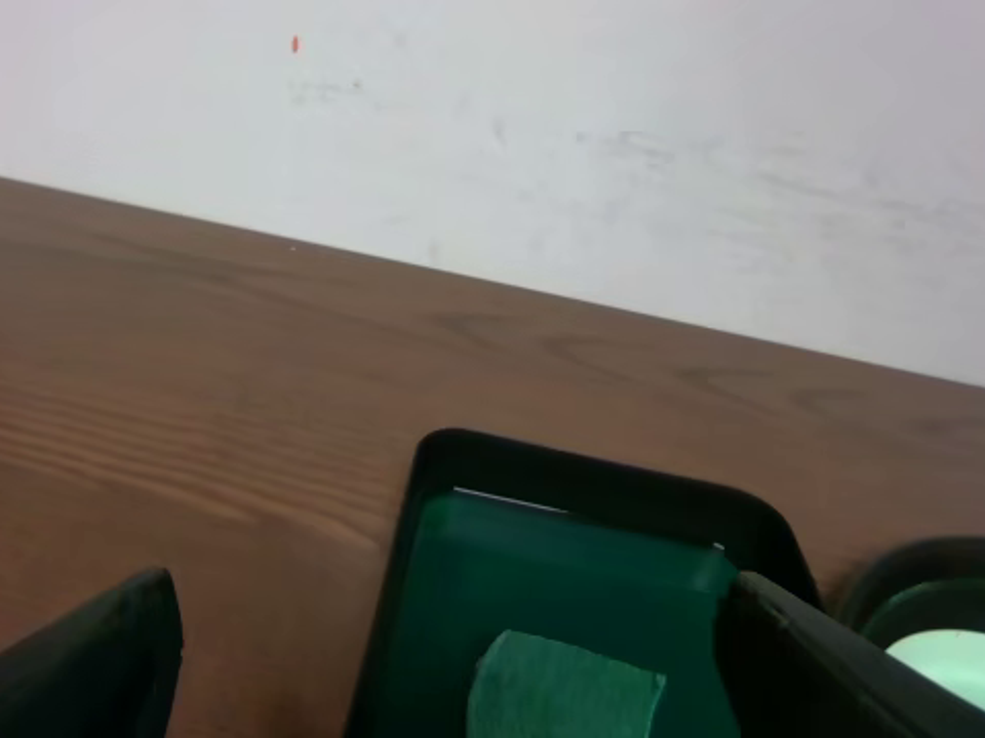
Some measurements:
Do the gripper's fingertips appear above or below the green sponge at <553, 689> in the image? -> above
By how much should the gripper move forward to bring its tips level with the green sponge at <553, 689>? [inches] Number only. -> 3.6
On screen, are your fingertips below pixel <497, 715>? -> no
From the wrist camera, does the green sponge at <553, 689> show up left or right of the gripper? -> right
